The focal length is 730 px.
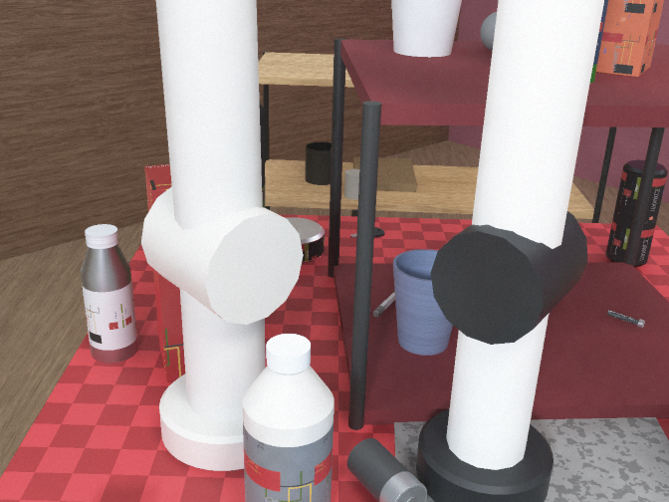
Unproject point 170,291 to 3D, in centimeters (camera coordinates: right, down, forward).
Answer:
(-15.0, 3.7, 66.6)

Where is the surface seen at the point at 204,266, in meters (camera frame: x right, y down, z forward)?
(-0.091, 0.011, 0.512)

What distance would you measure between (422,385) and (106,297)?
314 millimetres

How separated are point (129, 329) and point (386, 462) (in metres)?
0.311

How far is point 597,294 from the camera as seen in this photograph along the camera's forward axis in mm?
864

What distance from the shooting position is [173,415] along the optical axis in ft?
1.978

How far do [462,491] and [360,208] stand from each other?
22.4cm

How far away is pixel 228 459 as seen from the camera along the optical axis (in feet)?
1.923

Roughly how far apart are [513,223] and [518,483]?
202 millimetres

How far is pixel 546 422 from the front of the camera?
66.2 cm

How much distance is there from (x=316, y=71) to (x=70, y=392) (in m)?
1.156

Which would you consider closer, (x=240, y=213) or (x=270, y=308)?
(x=240, y=213)

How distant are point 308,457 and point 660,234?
2.564ft

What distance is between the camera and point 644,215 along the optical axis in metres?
0.915

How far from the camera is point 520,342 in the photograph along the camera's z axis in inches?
19.94

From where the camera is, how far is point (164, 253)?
0.550 meters

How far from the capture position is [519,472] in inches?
21.67

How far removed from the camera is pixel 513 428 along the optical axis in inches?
21.23

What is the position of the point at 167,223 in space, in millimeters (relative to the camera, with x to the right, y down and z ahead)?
(-126, -21, 551)
